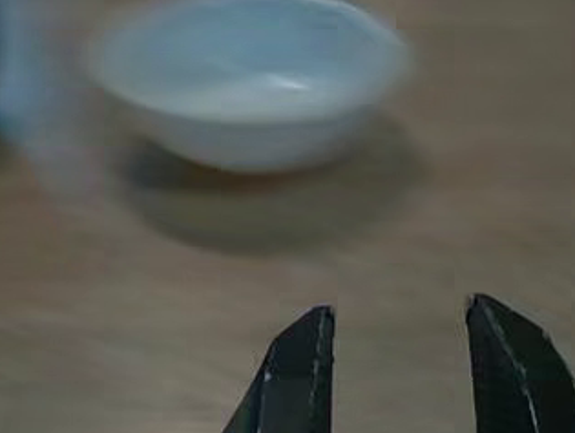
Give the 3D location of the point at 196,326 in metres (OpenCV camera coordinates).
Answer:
(-0.033, 0.040, 0.271)

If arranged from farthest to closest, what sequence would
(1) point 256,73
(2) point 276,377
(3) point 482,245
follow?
(1) point 256,73
(3) point 482,245
(2) point 276,377

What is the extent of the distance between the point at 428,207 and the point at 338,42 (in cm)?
12.7

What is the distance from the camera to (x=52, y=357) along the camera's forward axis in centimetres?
26.0

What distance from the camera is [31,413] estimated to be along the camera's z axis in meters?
0.242

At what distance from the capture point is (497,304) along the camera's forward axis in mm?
100

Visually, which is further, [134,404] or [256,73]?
[256,73]

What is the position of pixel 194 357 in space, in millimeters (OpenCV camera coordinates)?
(-32, 49, 259)

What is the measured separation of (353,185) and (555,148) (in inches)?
4.18

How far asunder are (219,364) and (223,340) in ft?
0.036

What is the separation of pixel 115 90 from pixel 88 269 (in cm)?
7.7

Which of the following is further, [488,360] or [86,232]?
[86,232]

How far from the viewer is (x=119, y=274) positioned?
29.4 centimetres

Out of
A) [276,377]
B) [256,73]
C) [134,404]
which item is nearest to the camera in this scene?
[276,377]

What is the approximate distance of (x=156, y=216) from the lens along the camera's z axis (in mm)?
324

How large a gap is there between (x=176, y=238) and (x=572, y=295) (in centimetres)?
15.9

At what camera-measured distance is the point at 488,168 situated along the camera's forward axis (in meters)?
0.345

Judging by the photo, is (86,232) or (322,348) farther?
(86,232)

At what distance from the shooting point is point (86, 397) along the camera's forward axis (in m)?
0.246

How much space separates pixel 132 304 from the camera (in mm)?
280

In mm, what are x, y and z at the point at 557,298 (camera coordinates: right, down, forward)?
(102, 31, 275)

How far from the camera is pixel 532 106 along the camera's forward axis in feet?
1.290

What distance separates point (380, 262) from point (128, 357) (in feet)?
0.336
